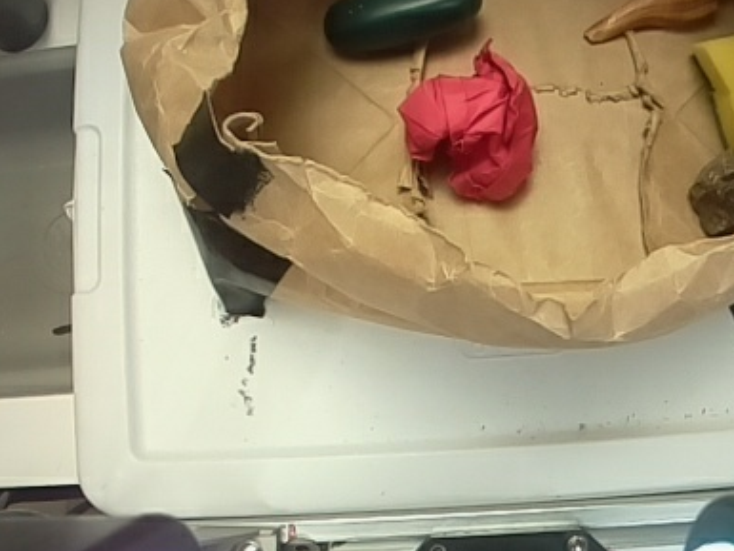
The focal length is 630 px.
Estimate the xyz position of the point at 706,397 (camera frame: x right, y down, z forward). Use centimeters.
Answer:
(15.7, 5.6, 27.3)

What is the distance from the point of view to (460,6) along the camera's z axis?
294 millimetres

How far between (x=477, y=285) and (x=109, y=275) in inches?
8.58

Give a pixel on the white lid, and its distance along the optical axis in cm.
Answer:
(515, 420), 28.2 cm

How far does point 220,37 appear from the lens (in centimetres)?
22.0

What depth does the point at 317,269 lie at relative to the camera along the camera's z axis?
198 millimetres

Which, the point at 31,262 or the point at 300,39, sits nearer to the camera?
the point at 300,39

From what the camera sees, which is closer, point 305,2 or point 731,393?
point 731,393

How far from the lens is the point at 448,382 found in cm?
28.9

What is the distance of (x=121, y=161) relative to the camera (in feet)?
1.078

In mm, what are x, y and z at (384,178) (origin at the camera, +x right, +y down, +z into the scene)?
(8, -46, 304)

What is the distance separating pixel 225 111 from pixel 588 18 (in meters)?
0.211

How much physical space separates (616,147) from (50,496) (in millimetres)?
329

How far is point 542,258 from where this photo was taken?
0.950 ft

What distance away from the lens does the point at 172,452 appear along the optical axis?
29.9 centimetres

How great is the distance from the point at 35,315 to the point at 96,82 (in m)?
0.157

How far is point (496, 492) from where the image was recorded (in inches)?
10.95
